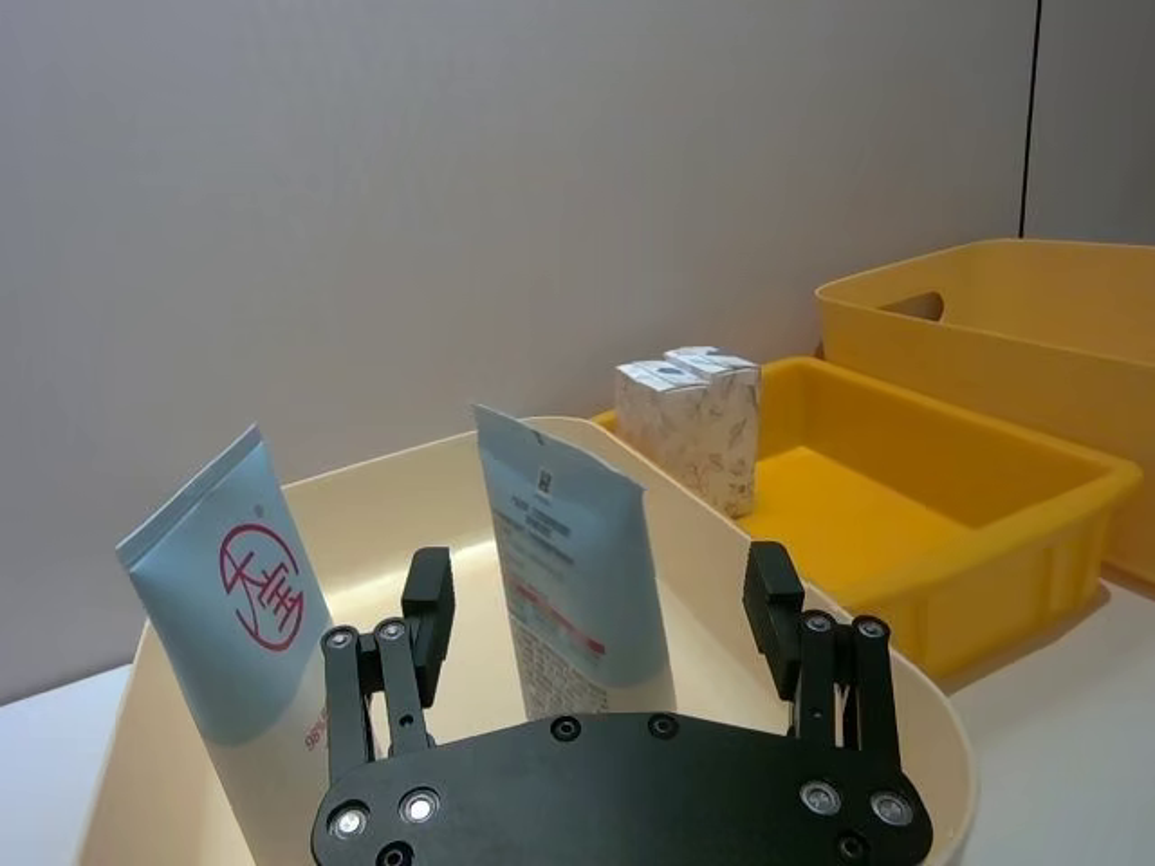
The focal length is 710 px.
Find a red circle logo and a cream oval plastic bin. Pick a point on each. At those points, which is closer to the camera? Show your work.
Red circle logo: pixel (258, 563), depth ≈ 20.6 cm
Cream oval plastic bin: pixel (363, 515), depth ≈ 43.6 cm
Depths: 20.6 < 43.6
Answer: red circle logo
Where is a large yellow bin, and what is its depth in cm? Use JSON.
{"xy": [980, 350], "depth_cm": 37.2}
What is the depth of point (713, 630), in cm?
34.2
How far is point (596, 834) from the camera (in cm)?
11.3
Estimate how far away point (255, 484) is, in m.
0.215
